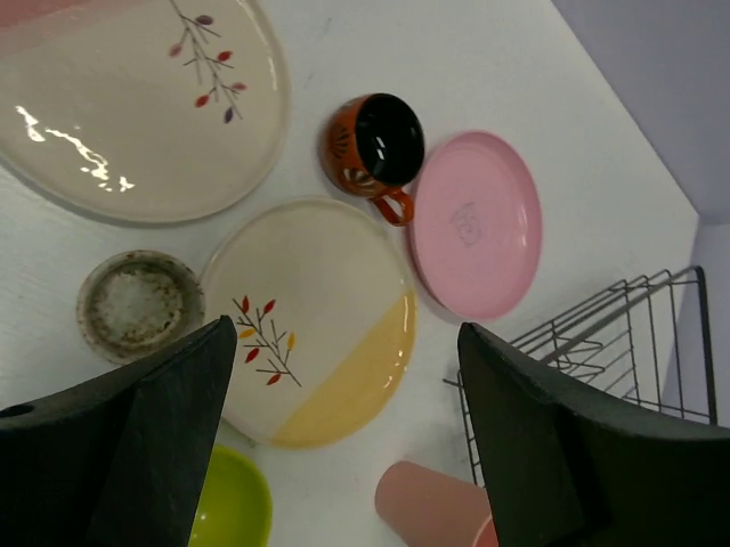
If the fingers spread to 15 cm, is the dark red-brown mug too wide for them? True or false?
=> False
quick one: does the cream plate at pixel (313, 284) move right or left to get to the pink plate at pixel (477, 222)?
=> right
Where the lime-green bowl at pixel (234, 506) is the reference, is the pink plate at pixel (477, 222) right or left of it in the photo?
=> right
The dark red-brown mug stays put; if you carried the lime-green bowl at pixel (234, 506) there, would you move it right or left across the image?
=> right
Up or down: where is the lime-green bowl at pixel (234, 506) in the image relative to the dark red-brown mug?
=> down
